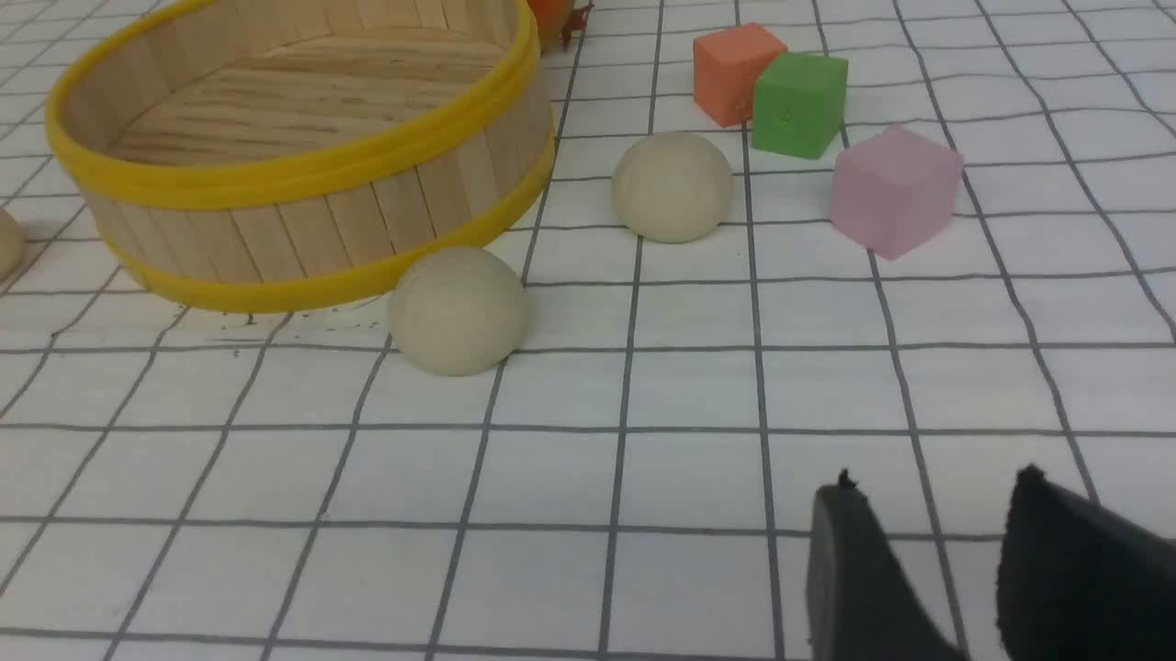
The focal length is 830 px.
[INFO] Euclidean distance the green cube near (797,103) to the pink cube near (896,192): 8.4 cm
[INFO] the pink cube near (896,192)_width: 5.1 cm
